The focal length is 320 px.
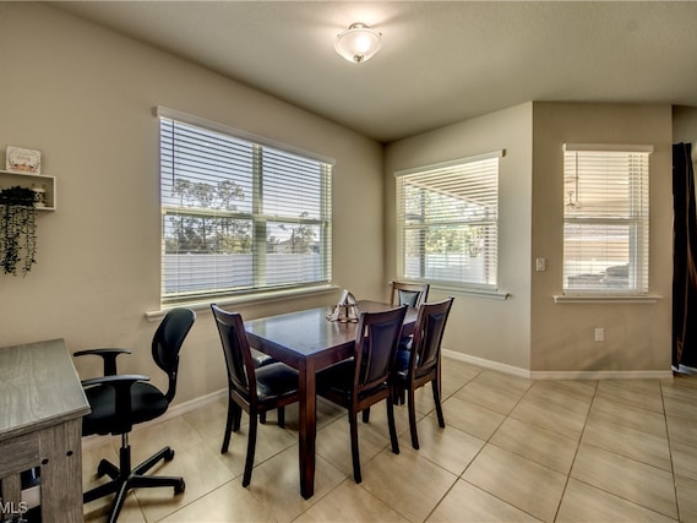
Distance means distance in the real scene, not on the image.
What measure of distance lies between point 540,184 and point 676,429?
216 centimetres

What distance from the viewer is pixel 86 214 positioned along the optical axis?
1946 millimetres

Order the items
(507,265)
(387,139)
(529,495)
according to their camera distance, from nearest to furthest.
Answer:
(529,495) < (507,265) < (387,139)

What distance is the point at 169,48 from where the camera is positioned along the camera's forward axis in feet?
7.39

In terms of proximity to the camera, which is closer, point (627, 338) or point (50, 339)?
point (50, 339)

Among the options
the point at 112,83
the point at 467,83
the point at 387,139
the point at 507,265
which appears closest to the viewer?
the point at 112,83

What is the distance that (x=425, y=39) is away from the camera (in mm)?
2194

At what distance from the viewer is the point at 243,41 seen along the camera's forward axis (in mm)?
2173

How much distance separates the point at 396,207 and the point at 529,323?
80.6 inches

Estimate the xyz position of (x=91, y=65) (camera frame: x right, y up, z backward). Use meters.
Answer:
(-1.66, 1.26, -1.96)

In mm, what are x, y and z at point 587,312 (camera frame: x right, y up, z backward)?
(2358, -509, -3235)

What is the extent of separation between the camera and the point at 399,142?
13.7 ft

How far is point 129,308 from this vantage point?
213cm

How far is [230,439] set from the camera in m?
2.11

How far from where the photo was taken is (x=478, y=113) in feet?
11.1

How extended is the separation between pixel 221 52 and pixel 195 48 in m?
0.18

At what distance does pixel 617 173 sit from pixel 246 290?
380 cm

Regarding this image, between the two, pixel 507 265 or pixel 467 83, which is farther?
pixel 507 265

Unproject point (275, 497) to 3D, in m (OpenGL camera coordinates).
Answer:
(-0.39, -1.24, -1.64)

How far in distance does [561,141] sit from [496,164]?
0.58 meters

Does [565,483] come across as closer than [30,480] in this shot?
No

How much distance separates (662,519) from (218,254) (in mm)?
3091

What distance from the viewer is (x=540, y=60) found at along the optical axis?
246 centimetres
